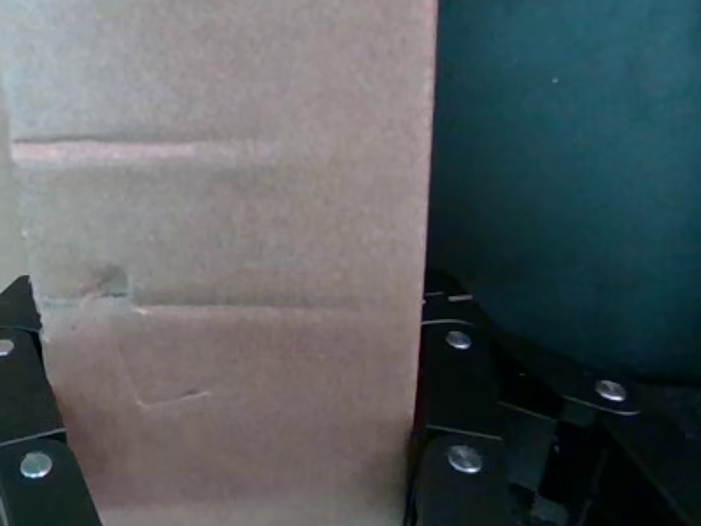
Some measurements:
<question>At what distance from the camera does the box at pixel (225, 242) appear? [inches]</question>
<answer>It's 4.2 in away.</answer>
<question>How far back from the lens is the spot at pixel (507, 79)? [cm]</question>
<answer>27.5 cm or so.</answer>
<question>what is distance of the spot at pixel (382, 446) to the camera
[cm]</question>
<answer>It's roughly 12.1 cm from the lens.</answer>
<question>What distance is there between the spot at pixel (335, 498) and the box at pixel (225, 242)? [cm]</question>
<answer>Just about 4.6 cm.</answer>
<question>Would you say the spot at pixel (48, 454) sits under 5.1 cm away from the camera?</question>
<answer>No.</answer>
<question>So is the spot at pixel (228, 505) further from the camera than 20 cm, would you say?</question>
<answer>No.</answer>
